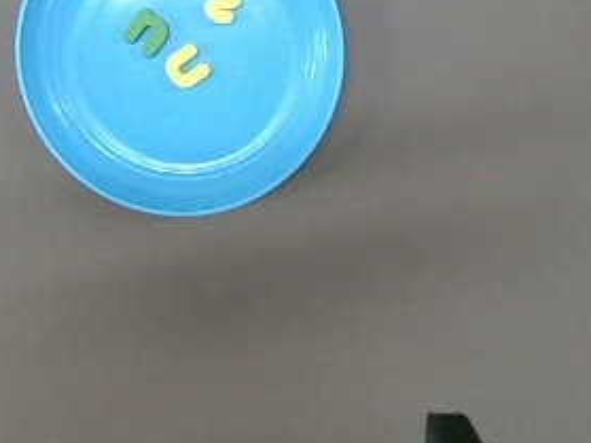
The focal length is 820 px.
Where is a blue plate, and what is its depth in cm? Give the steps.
Pixel: (85, 136)
Edges: (15, 51), (346, 51)
Size in the image = 346 - 15 = 331 px
Real size ≈ 19.9 cm
Distance = focal length * real size / size in the image = 820 * 19.9 / 331 = 49.3 cm
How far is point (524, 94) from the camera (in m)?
0.52
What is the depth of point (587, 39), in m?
0.51
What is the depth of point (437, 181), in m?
0.53
